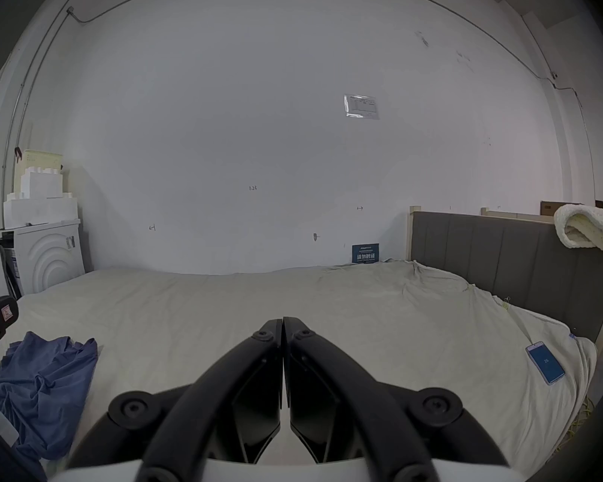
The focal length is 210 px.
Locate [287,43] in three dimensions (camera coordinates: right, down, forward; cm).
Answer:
(-6.4, -126.2, 96.4)

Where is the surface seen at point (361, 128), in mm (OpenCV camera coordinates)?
(368, -666, 1124)

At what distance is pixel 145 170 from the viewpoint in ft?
3.268

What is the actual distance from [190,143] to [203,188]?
10.93 inches

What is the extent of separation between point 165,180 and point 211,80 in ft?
2.199

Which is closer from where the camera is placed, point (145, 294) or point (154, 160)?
point (145, 294)

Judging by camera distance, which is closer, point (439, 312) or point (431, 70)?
point (439, 312)

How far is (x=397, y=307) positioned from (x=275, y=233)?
737 millimetres

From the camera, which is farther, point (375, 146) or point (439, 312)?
point (375, 146)

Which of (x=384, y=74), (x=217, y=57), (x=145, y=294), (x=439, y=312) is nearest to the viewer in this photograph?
(x=439, y=312)

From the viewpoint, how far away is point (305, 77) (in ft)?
3.375

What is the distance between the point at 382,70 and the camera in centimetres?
106.6

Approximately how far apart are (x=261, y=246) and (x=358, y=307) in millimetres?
658

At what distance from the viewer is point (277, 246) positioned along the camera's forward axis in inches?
46.19

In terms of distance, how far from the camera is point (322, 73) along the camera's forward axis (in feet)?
3.392

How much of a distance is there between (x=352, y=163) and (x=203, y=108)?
0.931 meters

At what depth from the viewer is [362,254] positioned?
49.09 inches

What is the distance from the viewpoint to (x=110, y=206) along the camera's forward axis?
0.996 meters

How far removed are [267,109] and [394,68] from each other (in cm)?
96.9

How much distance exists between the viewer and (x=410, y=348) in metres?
0.449

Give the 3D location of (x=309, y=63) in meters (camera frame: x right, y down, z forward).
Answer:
(0.072, -1.097, 1.011)

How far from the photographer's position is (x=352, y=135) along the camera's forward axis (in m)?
1.126

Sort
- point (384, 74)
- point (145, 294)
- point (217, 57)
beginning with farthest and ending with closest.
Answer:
point (384, 74) > point (217, 57) > point (145, 294)
